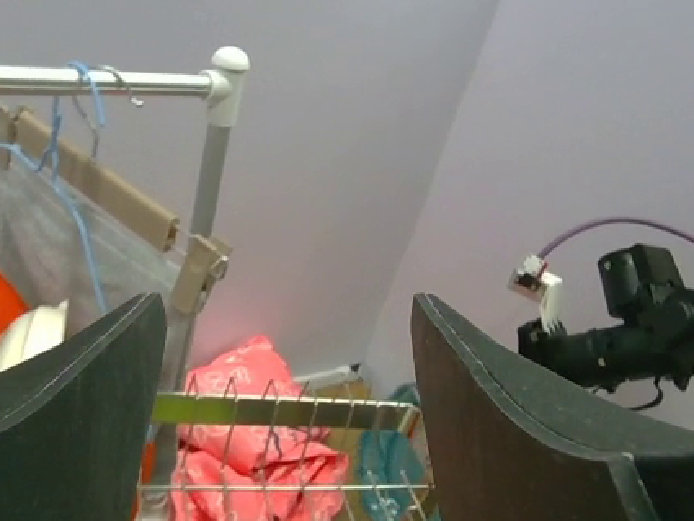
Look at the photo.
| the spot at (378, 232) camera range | 42.0 inches. |
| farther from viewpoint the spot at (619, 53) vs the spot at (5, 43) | The spot at (619, 53). |
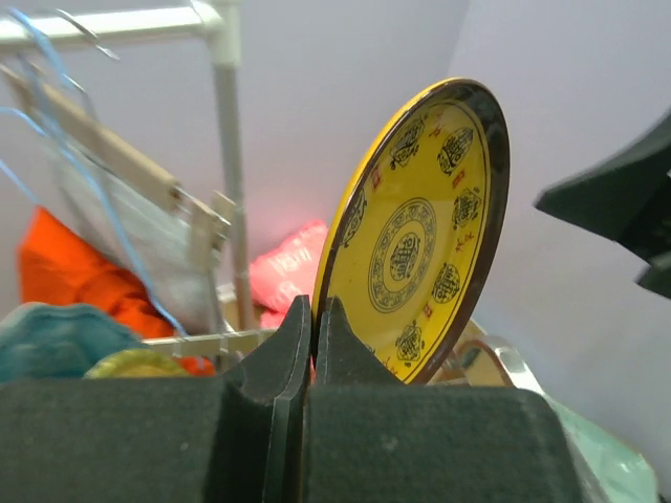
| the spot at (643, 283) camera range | 7.3 inches. |
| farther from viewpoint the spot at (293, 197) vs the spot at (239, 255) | The spot at (293, 197). |
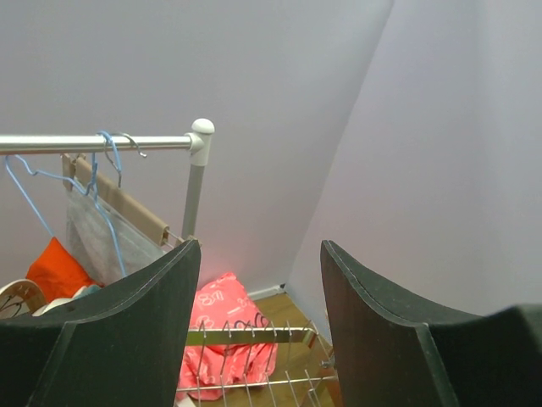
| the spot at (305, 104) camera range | 31.9 inches. |
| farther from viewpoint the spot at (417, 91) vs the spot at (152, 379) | The spot at (417, 91). |
